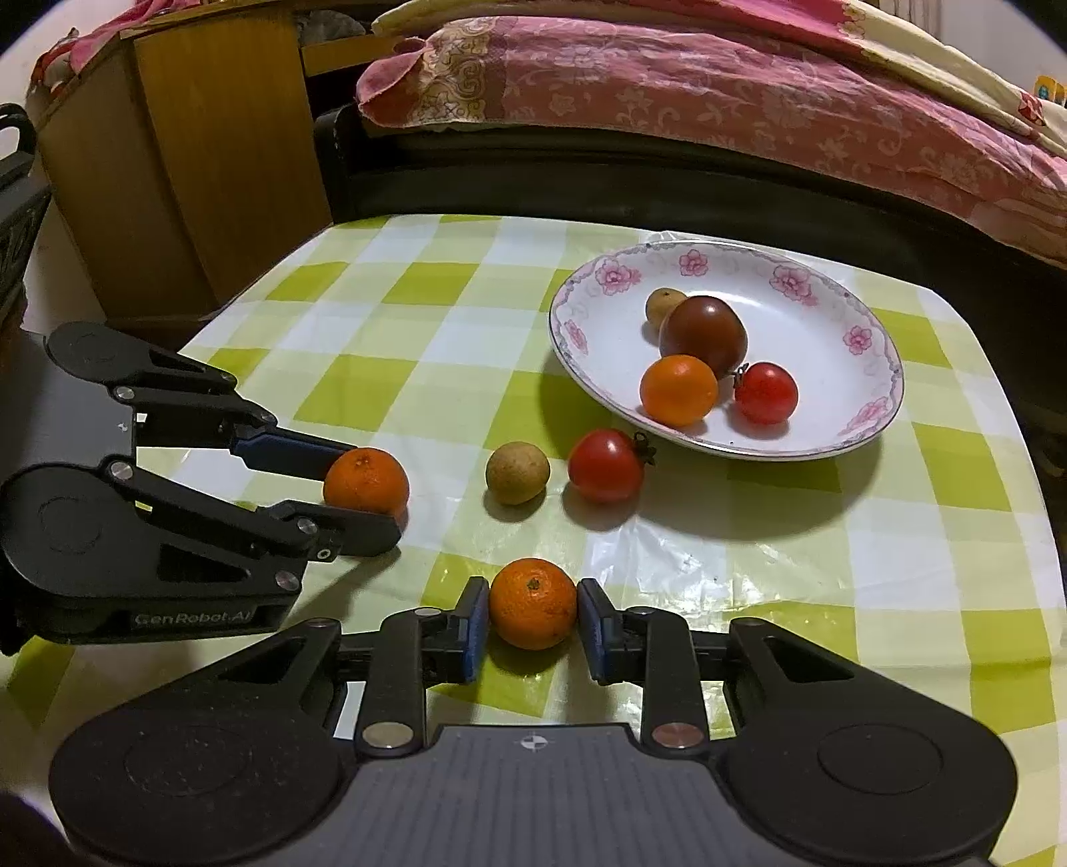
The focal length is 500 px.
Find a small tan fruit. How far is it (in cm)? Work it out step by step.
Pixel: (517, 471)
Edges: (489, 488), (544, 455)
Size in pixels = √((544 − 489)² + (488 − 455)²) = 64 px
Real size ≈ 2.6 cm
Distance from the camera = focal length × real size ÷ size in pixels = 500 × 2.6 ÷ 64 = 20.3 cm
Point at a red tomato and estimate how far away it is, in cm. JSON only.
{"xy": [765, 389], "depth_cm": 19.5}
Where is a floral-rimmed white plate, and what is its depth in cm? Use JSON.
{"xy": [805, 323], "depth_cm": 24.7}
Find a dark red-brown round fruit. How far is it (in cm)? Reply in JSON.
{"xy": [705, 329], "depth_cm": 20.6}
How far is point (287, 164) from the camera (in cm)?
66.2
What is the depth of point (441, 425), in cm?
23.4
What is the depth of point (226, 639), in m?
0.165
